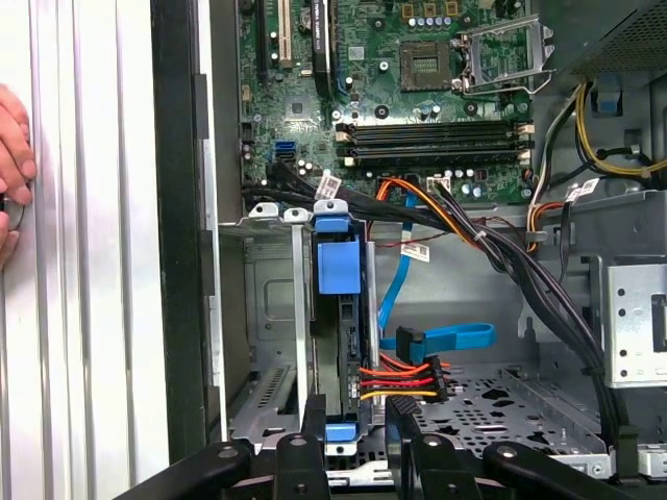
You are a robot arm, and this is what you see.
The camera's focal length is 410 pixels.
A straight line from the ribbed table located at (94, 311) to the drive cage located at (265, 311) would be 16.0 cm long.
Along the camera's viewing axis, the disk located at (337, 272) is 21.1 cm out.
The ribbed table located at (94, 311) and point (535, 69) differ in depth, and the closer of them is point (535, 69).
Measured from the camera, the drive cage located at (265, 311) is 36.5 cm away.
Of point (202, 378) and point (53, 61), the shallower in depth is point (202, 378).
Point (126, 191) sits 37.6 cm from the camera.
